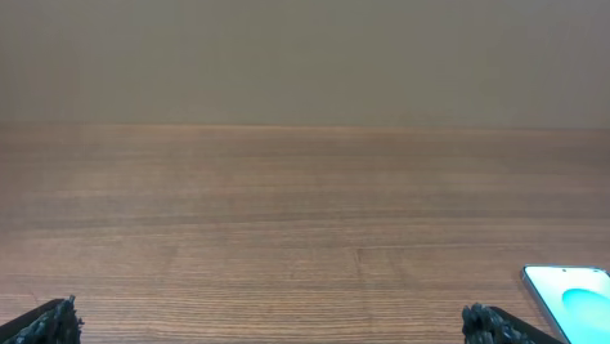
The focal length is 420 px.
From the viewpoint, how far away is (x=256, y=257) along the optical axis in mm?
374

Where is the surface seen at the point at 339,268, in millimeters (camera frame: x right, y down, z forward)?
(29, 84, 365)

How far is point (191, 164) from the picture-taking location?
0.521 m

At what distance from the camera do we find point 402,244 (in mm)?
398

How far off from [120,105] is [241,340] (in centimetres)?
45.4

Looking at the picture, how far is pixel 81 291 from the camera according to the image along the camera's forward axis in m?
0.326

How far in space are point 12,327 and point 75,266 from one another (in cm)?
32.0

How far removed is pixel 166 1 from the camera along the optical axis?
0.549 meters

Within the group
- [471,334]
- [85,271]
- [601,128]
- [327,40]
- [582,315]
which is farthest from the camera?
[601,128]

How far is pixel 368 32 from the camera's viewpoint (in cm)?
58.5

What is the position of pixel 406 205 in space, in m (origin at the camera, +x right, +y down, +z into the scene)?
(0.108, 0.036, 0.457)

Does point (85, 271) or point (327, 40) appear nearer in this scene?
point (85, 271)

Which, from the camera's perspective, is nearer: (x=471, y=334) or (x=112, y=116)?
(x=471, y=334)

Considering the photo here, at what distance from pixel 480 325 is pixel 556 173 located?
0.517 meters

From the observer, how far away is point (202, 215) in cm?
42.4

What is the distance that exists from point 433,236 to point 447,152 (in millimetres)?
199

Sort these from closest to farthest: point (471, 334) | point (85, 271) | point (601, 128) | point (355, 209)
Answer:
point (471, 334) → point (85, 271) → point (355, 209) → point (601, 128)

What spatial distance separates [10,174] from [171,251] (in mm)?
266

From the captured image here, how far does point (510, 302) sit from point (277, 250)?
0.197 metres

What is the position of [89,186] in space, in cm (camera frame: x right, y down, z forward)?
(-24.8, 1.6, 46.5)

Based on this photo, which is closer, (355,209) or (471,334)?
(471,334)

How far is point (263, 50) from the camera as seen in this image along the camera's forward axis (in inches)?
23.14

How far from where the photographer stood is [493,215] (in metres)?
0.446
